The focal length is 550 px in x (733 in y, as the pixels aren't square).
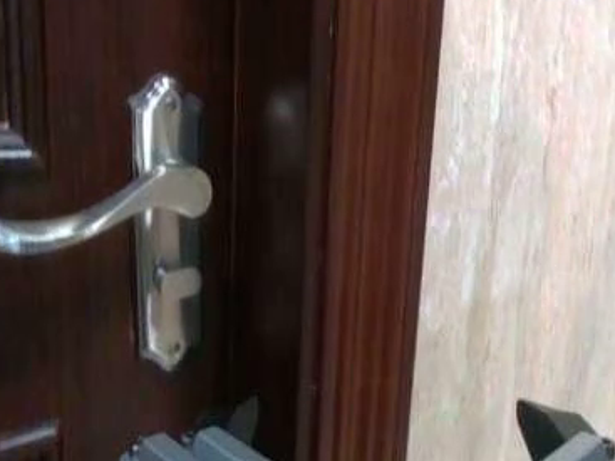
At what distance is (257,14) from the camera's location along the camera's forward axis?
350 mm

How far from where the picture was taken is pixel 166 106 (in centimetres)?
35.8

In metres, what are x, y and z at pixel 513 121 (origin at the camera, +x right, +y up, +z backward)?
(0.155, 0.061, -0.397)

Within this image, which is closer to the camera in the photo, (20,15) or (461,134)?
(20,15)

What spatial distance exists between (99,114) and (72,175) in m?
0.032

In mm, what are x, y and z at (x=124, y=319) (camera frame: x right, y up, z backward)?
(-122, -45, -382)

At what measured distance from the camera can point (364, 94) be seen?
30.7cm

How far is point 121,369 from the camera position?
387 millimetres

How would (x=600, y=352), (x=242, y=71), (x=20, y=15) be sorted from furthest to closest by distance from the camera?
(x=600, y=352) > (x=242, y=71) > (x=20, y=15)

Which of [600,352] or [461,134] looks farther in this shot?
[600,352]

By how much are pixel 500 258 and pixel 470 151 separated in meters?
0.079

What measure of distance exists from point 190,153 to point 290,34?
0.308 feet

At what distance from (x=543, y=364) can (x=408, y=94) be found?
10.69 inches

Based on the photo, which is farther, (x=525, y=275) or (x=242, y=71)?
(x=525, y=275)

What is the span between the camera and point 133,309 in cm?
37.9

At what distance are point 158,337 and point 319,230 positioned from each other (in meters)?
0.135

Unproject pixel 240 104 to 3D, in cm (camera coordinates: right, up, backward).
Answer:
(-4.4, 6.3, -37.2)

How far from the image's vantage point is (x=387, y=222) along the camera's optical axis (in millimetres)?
326

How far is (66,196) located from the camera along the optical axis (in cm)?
34.9

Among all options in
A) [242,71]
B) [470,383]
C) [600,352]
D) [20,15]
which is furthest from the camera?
[600,352]

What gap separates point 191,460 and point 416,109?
8.59 inches

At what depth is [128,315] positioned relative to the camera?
0.383 m

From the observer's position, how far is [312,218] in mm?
324
